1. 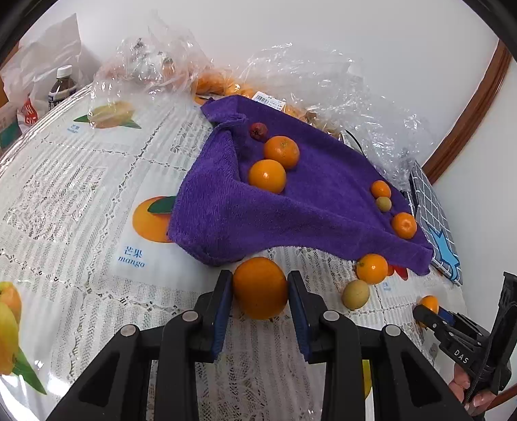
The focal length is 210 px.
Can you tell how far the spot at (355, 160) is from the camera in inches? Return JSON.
{"answer_in": 13.8}

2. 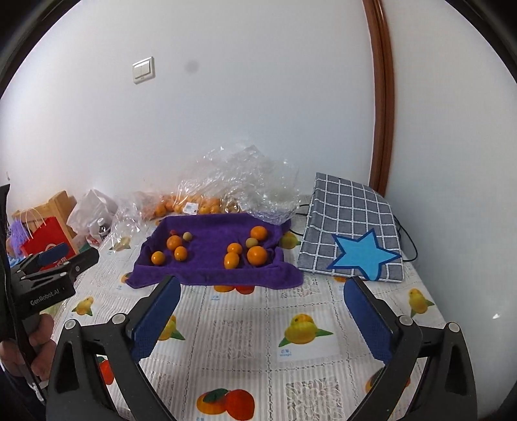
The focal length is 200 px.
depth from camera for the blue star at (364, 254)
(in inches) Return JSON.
{"answer_in": 15.3}

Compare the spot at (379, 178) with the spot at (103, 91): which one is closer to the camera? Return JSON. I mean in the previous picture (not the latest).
{"answer": "spot at (103, 91)"}

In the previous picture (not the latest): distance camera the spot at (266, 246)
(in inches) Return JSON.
{"answer_in": 6.1}

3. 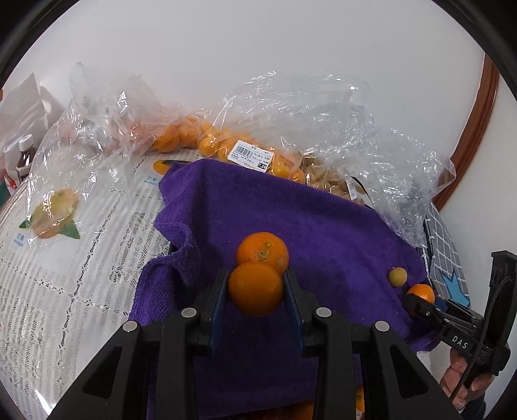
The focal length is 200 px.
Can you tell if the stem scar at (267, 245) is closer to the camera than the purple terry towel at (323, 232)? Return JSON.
{"answer": true}

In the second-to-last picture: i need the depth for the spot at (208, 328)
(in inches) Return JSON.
{"answer_in": 11.8}

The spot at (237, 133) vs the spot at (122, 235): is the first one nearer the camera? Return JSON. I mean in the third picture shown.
{"answer": false}

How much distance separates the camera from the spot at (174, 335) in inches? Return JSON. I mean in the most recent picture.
{"answer_in": 2.4}

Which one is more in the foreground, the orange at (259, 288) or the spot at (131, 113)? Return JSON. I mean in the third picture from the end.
{"answer": "orange at (259, 288)"}

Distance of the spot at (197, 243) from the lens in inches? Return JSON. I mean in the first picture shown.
{"answer_in": 4.7}

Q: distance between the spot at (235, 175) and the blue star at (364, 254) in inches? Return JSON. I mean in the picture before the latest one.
{"answer_in": 17.0}

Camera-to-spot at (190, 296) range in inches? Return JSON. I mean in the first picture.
{"answer_in": 4.3}

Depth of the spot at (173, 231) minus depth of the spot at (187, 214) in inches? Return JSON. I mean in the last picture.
{"answer_in": -0.9}

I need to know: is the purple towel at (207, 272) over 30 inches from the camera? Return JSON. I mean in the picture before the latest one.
{"answer": false}

